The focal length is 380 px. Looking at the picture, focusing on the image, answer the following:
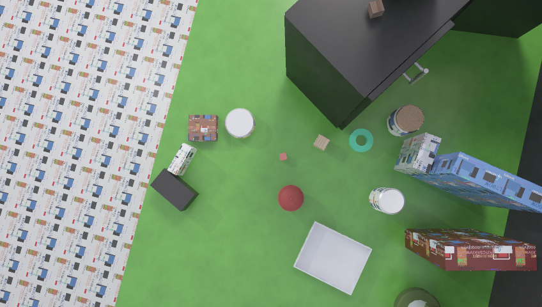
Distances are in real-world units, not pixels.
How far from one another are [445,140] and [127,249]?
1.55 metres

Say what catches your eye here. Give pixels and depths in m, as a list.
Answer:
- jar [405,120]: 0.975 m
- block [174,189]: 1.041 m
- box [470,249]: 0.781 m

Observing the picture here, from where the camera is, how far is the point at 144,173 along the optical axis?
75.29 inches

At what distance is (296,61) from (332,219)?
455 millimetres

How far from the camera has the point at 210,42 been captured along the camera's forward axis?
112.2 cm

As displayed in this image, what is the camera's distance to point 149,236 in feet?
3.58

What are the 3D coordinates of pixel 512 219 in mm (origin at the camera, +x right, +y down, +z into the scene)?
(654, 177, 1019)

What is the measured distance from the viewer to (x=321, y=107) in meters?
1.04

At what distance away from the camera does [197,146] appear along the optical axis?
110.1 cm

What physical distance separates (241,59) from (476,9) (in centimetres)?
63.3

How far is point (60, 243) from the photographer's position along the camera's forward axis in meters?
1.91

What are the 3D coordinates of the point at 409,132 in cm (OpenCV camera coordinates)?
(36.4, -5.5, 99.1)

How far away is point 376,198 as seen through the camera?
3.184 feet

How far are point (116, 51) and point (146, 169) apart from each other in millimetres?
637

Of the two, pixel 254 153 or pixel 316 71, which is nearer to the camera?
pixel 316 71

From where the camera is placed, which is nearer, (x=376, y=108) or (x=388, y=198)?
(x=388, y=198)

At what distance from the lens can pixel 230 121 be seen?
1.07m

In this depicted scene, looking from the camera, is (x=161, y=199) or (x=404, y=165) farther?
(x=161, y=199)
